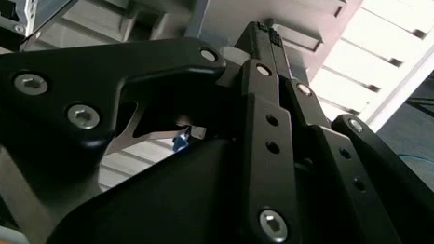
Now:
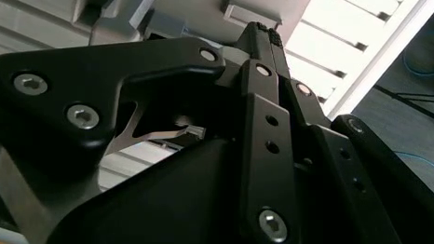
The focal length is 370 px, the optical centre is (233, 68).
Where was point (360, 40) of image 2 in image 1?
[395, 56]
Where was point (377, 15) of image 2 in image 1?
[413, 32]
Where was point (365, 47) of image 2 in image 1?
[400, 63]
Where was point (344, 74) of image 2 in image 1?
[378, 89]
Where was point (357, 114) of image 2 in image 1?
hidden
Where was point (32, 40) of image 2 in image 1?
hidden
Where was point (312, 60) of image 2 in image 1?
[348, 75]
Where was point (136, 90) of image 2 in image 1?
on the gripper
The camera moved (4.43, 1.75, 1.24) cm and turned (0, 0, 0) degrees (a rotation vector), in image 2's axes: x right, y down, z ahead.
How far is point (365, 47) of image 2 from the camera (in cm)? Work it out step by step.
In image 1: (400, 63)
Lens distortion: small
Without the rotation = (400, 63) rotated by (0, 0, 0) degrees = (400, 63)
Parallax in x = 400 - 365 = 35 px
Pixels from centre = 400 - 233 = 167 px
Depth = (focal length * move right - pixels from centre * move ahead) / parallax = (370 * 4.43 - 167 * 1.24) / 35 = (1639.1 - 207.08) / 35 = 1432.02 / 35 = 40.9 cm
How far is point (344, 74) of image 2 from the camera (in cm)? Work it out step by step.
In image 1: (378, 89)
Lens distortion: small
Without the rotation = (378, 89) rotated by (0, 0, 0) degrees = (378, 89)
Parallax in x = 378 - 344 = 34 px
Pixels from centre = 378 - 233 = 145 px
Depth = (focal length * move right - pixels from centre * move ahead) / parallax = (370 * 4.43 - 145 * 1.24) / 34 = (1639.1 - 179.8) / 34 = 1459.3 / 34 = 42.9 cm
